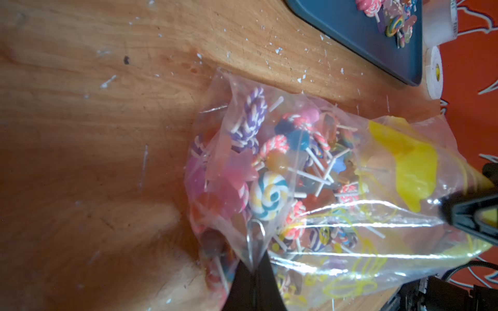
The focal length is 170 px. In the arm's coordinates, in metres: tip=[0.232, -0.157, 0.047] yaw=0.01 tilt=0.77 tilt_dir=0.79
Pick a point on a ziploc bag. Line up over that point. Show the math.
Ziploc bag: pixel (319, 185)
Going straight down, the gripper lands at: (224, 228)
Gap right in the image: about 0.041 m
Gap up in the image: about 0.031 m
Image right, in the arm's axes = (cos(yaw), sin(yaw)) = (cos(0.01), sin(0.01)) = (1.000, 0.010)
Image up, in the arm's axes = (-sin(yaw), cos(yaw)) = (-0.010, 1.000)
Move = gap right * image right + gap up * image up = 0.041 * (1.000, 0.010) + 0.031 * (-0.010, 1.000) = (0.041, 0.031) m
Target = tip + move = (0.232, -0.157) + (0.041, 0.031) = (0.273, -0.126) m
Length of the move = sqrt(0.041^2 + 0.031^2) = 0.051 m
Lined up before moving (within 0.02 m)? 0.051 >= 0.02, so no
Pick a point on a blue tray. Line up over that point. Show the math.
Blue tray: pixel (334, 16)
Going straight down, the gripper lands at: (224, 228)
Gap right in the image: about 0.127 m
Gap up in the image: about 0.193 m
Image right, in the arm's axes = (cos(yaw), sin(yaw)) = (cos(0.01), sin(0.01)) = (1.000, 0.010)
Image up, in the arm's axes = (-sin(yaw), cos(yaw)) = (-0.010, 1.000)
Move = gap right * image right + gap up * image up = 0.127 * (1.000, 0.010) + 0.193 * (-0.010, 1.000) = (0.125, 0.194) m
Target = tip + move = (0.232, -0.157) + (0.125, 0.194) = (0.357, 0.037) m
Length of the move = sqrt(0.125^2 + 0.194^2) = 0.231 m
Lined up before moving (within 0.02 m)? 0.231 >= 0.02, so no
